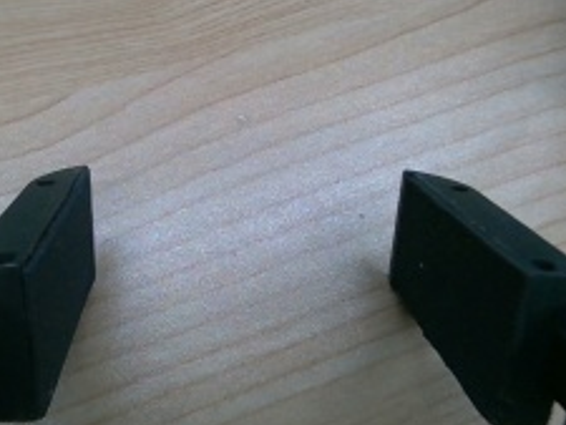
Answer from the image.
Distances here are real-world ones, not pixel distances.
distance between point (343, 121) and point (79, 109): 6.3 centimetres.
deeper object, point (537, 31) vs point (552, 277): Point (537, 31).
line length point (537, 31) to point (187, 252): 11.3 centimetres.
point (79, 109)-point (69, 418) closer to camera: Point (69, 418).
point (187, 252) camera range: 11.2 centimetres.
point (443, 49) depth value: 14.8 centimetres.
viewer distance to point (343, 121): 13.3 centimetres.
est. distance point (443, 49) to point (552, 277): 9.4 centimetres.
